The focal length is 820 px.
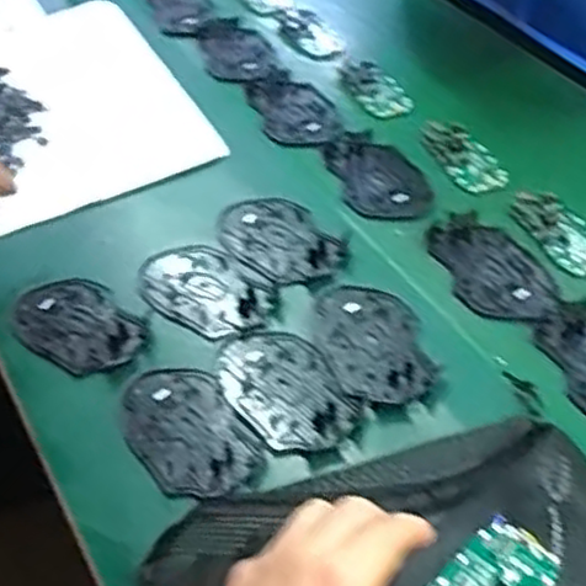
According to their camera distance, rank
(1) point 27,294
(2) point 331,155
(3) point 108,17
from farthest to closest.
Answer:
1. (3) point 108,17
2. (2) point 331,155
3. (1) point 27,294

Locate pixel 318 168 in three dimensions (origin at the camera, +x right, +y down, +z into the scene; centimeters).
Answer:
(2.2, -11.0, 73.6)

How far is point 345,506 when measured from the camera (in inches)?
15.25

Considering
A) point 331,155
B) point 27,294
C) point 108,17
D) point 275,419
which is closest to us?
point 275,419

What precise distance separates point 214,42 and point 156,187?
0.260 metres

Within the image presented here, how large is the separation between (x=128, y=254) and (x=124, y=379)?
13.0 centimetres

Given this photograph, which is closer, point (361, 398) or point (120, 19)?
point (361, 398)

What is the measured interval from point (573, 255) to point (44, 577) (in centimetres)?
63.9

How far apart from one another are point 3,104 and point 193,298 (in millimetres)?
337

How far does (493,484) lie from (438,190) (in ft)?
1.038

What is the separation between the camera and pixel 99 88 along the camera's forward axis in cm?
82.6

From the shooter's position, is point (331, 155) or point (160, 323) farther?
point (331, 155)

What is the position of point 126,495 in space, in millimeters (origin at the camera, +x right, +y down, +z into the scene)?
(-106, 129, 511)

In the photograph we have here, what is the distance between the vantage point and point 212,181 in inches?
28.42

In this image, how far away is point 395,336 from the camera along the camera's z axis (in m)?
0.585

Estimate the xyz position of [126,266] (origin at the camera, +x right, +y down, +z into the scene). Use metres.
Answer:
(-0.134, -0.021, 0.651)

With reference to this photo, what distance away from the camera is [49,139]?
30.30 inches

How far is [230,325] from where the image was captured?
0.602 m

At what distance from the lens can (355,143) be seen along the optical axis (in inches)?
29.89

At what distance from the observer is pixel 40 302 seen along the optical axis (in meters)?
0.623

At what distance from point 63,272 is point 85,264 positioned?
19 millimetres

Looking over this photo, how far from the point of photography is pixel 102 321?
611 millimetres

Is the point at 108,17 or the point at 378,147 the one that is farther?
the point at 108,17
